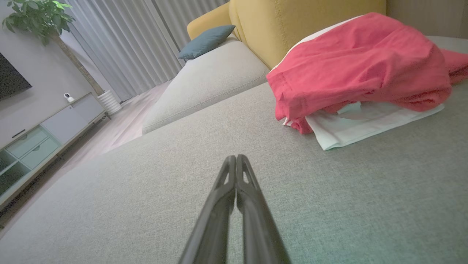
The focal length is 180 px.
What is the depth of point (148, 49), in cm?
335.2
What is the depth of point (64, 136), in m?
2.10
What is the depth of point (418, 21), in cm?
40.2
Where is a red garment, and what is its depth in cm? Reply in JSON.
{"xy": [373, 61], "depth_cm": 16.4}
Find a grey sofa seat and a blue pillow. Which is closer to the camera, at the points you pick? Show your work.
Grey sofa seat: at (228, 70), depth: about 71.3 cm
Blue pillow: at (212, 37), depth: about 154.8 cm
Compare the depths: 71.3 < 154.8
Closer: grey sofa seat
